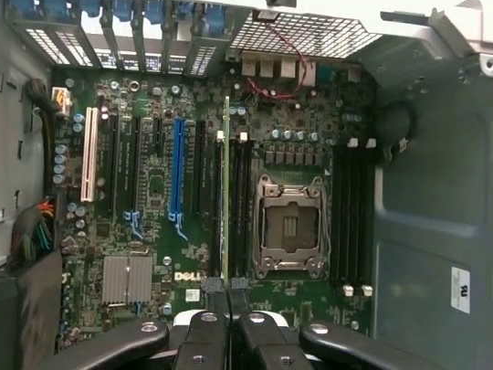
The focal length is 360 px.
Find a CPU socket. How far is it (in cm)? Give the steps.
Pixel: (290, 239)
Edge pixels: (289, 269), (291, 185)
Size in pixels = √((291 − 289)² + (269 − 185)²) = 84 px
True size ≈ 8.3 cm
Distance = focal length × true size ÷ size in pixels = 360 × 8.3 ÷ 84 = 35.6 cm
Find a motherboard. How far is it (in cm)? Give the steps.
Pixel: (193, 180)
Edge pixels: (65, 208), (363, 201)
Size in pixels = √((363 − 65)² + (208 − 201)²) = 298 px
True size ≈ 29.5 cm
Distance = focal length × true size ÷ size in pixels = 360 × 29.5 ÷ 298 = 35.6 cm
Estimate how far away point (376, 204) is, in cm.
37.5
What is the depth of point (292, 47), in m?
0.314
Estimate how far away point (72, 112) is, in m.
0.338
